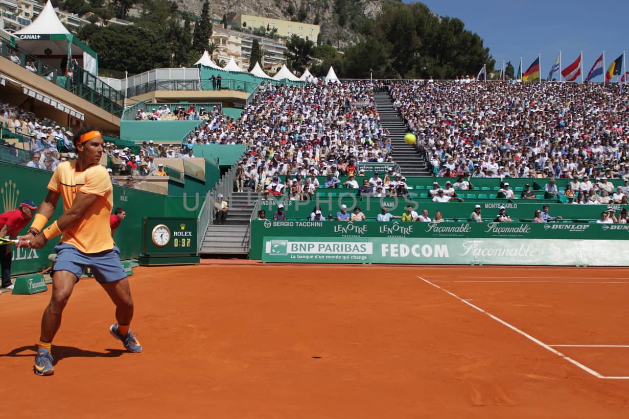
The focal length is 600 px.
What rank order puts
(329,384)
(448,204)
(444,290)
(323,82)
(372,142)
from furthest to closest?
(323,82)
(372,142)
(448,204)
(444,290)
(329,384)

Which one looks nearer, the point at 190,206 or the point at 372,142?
the point at 190,206

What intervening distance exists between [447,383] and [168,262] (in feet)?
50.2

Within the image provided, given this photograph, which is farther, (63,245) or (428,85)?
(428,85)

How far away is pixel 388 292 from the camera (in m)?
13.0

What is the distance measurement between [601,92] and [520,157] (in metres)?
18.0

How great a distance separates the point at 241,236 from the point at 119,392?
18.4 m

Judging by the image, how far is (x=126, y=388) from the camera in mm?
5030

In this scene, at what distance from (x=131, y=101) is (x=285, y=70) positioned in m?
17.9

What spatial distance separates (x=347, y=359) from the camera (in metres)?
6.43

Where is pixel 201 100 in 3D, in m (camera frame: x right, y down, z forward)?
(-9.34, -9.04, 48.84)

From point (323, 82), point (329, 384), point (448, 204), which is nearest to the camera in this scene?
point (329, 384)

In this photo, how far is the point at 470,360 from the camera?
6454 mm

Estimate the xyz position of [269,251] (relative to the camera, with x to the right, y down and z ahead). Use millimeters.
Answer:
(-1645, 1543, 21713)

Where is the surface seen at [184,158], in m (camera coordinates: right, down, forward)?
(-6.16, -2.42, 27.93)

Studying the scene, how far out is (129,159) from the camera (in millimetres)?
25281

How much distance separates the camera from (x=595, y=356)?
6.81m

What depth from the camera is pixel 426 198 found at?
25.5 m

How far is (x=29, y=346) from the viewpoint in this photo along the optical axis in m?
6.69

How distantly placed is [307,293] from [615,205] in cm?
1813

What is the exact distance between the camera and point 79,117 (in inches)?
1331

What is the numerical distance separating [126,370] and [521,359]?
13.6 ft

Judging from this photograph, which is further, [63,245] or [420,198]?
[420,198]
